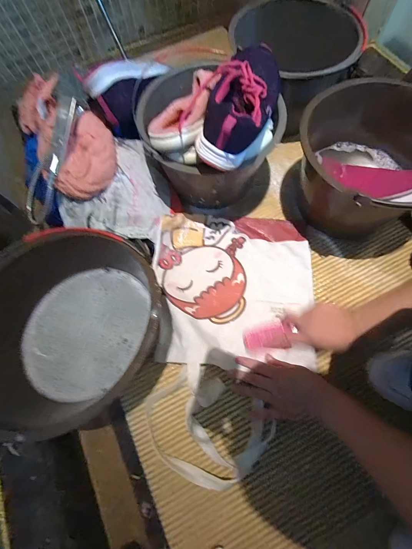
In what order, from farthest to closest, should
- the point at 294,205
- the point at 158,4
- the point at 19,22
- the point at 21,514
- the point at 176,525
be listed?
1. the point at 158,4
2. the point at 19,22
3. the point at 294,205
4. the point at 176,525
5. the point at 21,514

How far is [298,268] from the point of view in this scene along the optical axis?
52.6cm

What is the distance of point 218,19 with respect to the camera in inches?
34.20

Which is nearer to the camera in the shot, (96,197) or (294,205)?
(96,197)

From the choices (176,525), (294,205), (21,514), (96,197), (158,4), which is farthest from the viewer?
(158,4)

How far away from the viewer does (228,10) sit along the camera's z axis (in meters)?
0.851

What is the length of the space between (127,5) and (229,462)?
1212mm

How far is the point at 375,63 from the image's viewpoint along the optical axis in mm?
578

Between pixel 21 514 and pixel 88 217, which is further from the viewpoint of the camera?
pixel 88 217

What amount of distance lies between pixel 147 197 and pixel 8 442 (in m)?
0.496

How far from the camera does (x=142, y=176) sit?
533 millimetres

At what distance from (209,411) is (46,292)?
0.361 meters

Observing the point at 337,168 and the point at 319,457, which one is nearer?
the point at 319,457

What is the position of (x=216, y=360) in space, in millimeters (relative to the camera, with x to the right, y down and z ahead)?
(20, 157, 453)

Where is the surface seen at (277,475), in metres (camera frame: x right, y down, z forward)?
(0.120, 0.340, 0.419)

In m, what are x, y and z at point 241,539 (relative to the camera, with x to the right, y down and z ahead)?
(0.055, 0.411, 0.386)

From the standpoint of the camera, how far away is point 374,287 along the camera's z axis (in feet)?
1.675

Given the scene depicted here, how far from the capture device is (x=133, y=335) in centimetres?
41.1

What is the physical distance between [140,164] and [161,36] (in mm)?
653

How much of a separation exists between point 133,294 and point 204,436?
277mm

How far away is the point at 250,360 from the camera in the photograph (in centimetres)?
46.2

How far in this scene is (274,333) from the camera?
461 millimetres
